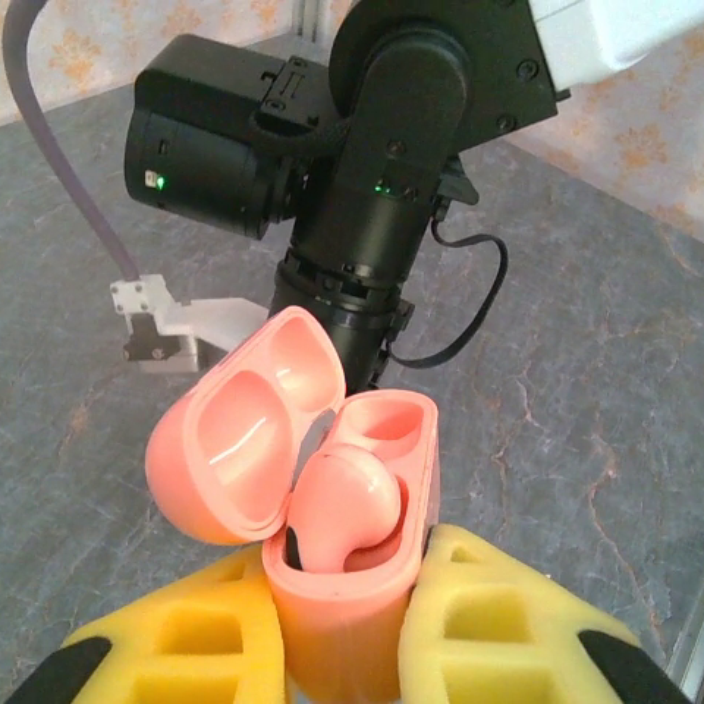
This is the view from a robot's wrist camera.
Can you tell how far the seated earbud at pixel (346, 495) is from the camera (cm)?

The depth of the seated earbud at pixel (346, 495) is 7.3 cm.

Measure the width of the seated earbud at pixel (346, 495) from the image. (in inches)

The width across the seated earbud at pixel (346, 495) works out to 0.6 in.

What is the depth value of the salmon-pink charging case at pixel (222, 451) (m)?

Seen from the camera, the salmon-pink charging case at pixel (222, 451) lies at a depth of 0.079 m.

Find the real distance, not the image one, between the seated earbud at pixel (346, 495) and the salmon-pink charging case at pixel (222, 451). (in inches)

In the real scene, the seated earbud at pixel (346, 495) and the salmon-pink charging case at pixel (222, 451) are separated by 0.7 in, point to point.

